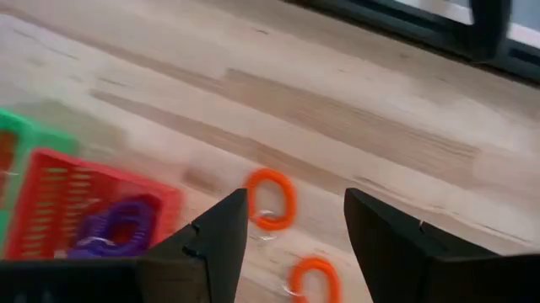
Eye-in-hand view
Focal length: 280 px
Input: To turn away from the red basket at (72, 186), should the wrist camera pan left or right?
Output: Right
Input: Would shoving the green basket at (32, 135) leftward bring it closer to the middle of the picture?
Output: No
Input: Suppose a toy car drives from the green basket at (32, 135) straight to the photo's left side. Does it have to cross the middle of the photo?
Output: No
Input: Hit the purple spring keychain at (132, 210) from its left side, as seen in the image: would it move toward the picture's middle?
Output: Yes
Input: To move the purple spring keychain at (132, 210) farther from the middle of the picture, which way would it have to go, right or left?
Output: Left
